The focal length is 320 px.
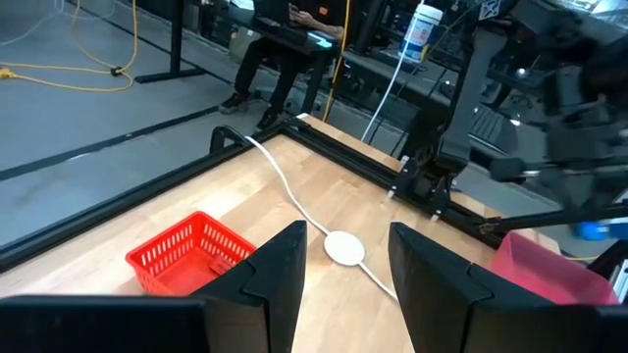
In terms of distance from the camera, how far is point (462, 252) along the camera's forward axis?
0.640 m

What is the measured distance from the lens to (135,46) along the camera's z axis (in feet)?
11.362

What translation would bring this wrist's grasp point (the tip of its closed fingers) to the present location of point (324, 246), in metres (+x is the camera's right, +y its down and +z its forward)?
(0.002, 0.093, 0.423)

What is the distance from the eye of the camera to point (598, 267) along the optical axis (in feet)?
2.003

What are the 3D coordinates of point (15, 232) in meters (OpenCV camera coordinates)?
(-1.299, 0.229, 1.354)

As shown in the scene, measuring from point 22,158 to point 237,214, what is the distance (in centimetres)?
189.0

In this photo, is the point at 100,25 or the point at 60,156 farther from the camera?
the point at 100,25

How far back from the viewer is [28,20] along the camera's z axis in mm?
3161

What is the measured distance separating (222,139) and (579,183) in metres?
0.613

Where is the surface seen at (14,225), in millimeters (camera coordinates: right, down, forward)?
(-1332, 199, 1383)

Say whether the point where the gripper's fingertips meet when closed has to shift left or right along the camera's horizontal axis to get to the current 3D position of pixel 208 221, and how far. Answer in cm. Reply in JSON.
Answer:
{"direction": "left", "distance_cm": 15.7}

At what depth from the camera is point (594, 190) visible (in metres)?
0.368

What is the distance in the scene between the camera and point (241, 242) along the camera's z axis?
0.416m

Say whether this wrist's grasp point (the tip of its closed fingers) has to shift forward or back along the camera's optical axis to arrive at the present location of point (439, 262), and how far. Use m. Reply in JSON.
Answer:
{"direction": "back", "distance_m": 0.035}

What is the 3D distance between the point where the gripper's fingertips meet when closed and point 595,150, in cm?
39.6

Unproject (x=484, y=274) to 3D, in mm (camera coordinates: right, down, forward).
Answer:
(36, 21, 69)

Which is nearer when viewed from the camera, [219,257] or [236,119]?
[219,257]

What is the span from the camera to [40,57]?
103.91 inches

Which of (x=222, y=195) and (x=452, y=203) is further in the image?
(x=452, y=203)

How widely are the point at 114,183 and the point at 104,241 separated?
157.7cm

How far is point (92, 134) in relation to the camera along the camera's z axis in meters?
2.043

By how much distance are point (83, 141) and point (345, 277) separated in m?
2.136

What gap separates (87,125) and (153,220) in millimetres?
2131

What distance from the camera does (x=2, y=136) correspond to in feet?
5.911

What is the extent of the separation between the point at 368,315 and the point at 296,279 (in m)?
0.411

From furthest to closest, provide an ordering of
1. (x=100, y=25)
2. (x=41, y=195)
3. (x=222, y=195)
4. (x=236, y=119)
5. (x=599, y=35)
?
(x=100, y=25) → (x=236, y=119) → (x=41, y=195) → (x=222, y=195) → (x=599, y=35)

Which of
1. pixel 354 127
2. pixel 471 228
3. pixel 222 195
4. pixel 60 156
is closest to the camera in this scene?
pixel 222 195
